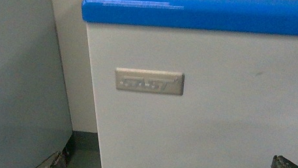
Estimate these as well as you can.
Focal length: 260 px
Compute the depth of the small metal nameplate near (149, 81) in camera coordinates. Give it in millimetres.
278 mm
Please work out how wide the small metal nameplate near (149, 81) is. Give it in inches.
1 in
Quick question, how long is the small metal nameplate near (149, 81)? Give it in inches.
3 in
